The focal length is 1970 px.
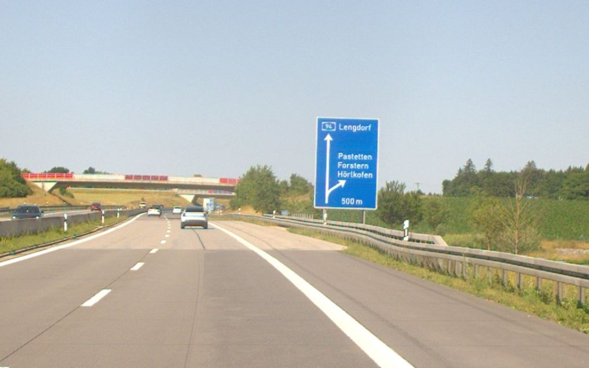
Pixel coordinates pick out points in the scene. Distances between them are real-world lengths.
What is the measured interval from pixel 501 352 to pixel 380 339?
233 centimetres

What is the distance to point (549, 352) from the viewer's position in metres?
20.5

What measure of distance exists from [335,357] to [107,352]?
2.33 metres

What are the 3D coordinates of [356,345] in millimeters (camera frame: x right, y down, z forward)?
(668, 1750, 21394)

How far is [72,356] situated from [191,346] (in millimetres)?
1877

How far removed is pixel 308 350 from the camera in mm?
20567

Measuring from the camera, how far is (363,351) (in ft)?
68.0

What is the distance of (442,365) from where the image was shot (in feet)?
62.0

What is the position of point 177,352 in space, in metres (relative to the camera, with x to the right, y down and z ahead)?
(-1.20, 1.71, 20.16)

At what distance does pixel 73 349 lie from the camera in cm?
2061

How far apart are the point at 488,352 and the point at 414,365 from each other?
2084 mm

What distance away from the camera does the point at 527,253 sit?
34716mm

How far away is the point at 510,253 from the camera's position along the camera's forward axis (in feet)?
120

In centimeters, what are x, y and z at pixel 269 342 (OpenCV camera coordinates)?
(-28, 176, 2190)

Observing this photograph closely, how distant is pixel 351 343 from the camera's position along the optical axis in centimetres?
2200

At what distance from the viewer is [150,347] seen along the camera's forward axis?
20994 mm
